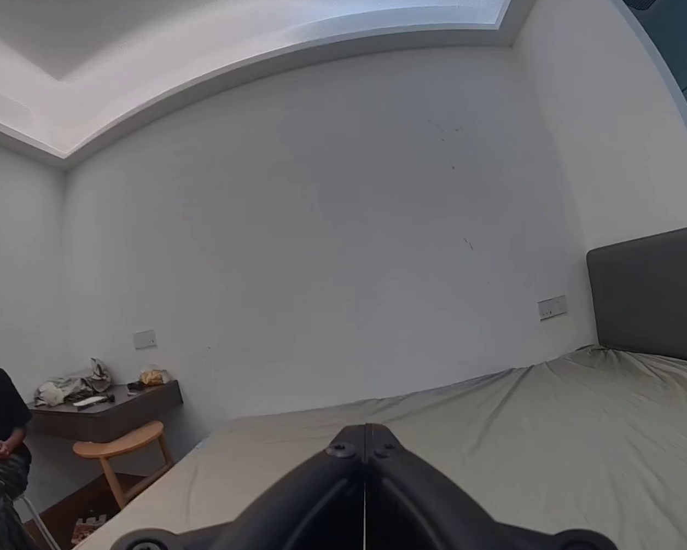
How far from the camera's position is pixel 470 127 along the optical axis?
1426 mm

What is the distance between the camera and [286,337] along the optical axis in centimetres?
144.3

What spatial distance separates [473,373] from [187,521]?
1.30 m

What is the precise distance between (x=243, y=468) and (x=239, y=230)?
1.09 meters

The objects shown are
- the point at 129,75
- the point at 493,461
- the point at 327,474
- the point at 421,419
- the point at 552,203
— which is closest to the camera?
the point at 327,474

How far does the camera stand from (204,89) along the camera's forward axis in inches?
59.81

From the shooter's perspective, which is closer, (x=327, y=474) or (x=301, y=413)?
(x=327, y=474)

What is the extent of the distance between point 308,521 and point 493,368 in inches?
59.68

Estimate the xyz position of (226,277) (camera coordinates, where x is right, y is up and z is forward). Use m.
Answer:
(-0.590, -0.009, 1.496)

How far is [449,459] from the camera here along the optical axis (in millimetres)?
729

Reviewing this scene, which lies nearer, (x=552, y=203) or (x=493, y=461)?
(x=493, y=461)

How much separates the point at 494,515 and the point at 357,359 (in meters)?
0.98

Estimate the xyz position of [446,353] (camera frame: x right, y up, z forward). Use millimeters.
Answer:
(477, -364, 1362)

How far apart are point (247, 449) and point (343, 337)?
65.0cm

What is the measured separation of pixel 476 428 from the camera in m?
0.87

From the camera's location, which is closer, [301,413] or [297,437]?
[297,437]

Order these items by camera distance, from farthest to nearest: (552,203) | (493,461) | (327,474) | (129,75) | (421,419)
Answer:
(129,75) > (552,203) > (421,419) > (493,461) > (327,474)

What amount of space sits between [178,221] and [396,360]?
1358 millimetres

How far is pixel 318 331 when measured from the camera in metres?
1.43

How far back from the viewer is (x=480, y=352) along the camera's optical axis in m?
1.34

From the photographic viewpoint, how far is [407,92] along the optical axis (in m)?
1.47

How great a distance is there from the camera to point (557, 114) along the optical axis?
1.27m

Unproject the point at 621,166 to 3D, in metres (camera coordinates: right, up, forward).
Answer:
(1.197, 0.503, 0.938)
